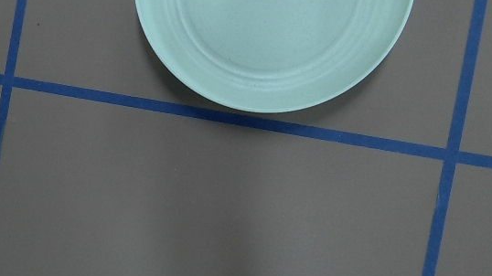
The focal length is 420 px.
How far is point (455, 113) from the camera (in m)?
0.355
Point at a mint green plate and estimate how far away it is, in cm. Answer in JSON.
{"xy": [277, 8], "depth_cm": 36.8}
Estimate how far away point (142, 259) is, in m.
0.393
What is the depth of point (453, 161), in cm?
35.6
